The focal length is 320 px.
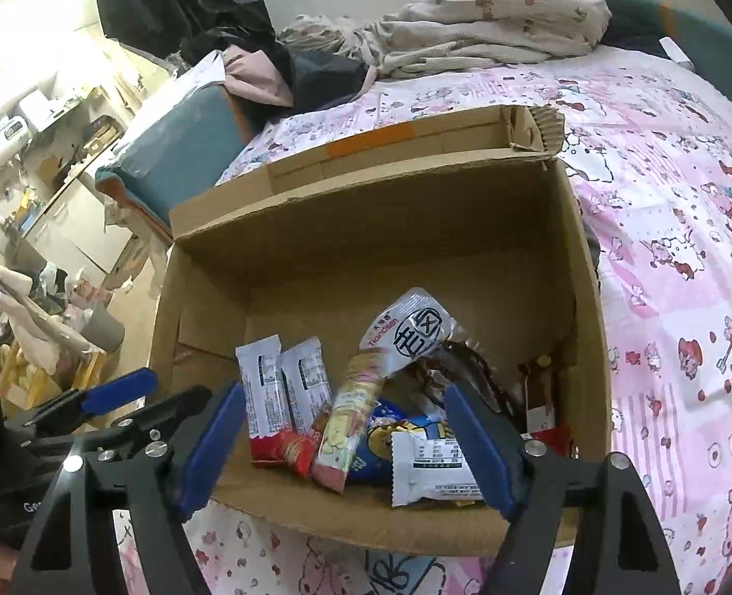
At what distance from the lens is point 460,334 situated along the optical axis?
223 mm

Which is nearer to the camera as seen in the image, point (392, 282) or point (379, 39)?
point (392, 282)

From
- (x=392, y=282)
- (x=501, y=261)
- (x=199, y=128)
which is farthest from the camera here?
(x=199, y=128)

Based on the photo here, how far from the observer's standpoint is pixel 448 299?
0.771 feet

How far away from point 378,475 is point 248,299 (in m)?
0.211

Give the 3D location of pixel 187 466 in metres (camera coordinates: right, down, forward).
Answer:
(-0.044, 0.043, 0.063)

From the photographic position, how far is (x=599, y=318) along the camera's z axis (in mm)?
106

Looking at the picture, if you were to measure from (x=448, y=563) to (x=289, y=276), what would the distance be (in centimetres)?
26.8

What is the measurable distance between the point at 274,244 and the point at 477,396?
0.605ft

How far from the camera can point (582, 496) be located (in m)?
0.057

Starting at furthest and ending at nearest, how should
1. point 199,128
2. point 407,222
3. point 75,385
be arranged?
point 75,385 → point 199,128 → point 407,222

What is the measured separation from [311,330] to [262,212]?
11.3 centimetres

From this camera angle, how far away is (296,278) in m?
0.289

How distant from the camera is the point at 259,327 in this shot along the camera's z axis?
0.293 m

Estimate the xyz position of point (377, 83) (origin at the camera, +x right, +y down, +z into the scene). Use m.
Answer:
(0.043, -0.600, 0.758)

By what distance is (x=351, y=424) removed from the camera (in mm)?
180

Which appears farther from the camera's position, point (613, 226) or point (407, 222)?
point (613, 226)

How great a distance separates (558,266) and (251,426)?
246mm

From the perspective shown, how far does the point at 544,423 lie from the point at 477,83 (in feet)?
2.146

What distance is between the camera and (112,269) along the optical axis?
1.988 metres

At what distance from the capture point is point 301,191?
7.49 inches

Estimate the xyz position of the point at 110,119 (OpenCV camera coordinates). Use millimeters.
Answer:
(-2269, -1633, 1856)

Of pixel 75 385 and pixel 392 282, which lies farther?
pixel 75 385
